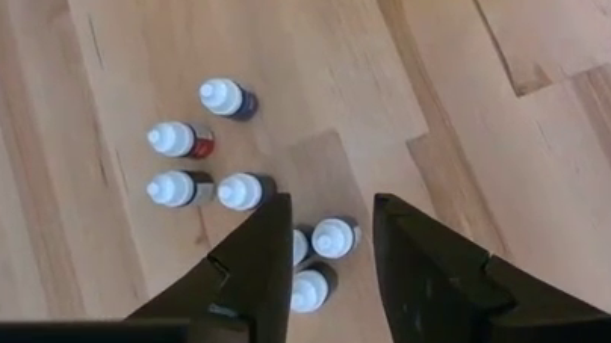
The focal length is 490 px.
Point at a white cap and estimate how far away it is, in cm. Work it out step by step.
Position in the image: (309, 283)
Edge pixels: (309, 269), (309, 312)
Apparent span = 312 − 269 = 43 px
Real span ≈ 1.8 cm
Depth = focal length × real span ÷ apparent span = 490 × 1.8 ÷ 43 = 20.5 cm
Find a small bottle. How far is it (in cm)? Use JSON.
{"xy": [229, 100], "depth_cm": 23.9}
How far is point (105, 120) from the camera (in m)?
0.298
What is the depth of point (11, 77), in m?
0.320
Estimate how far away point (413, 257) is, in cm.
8.4
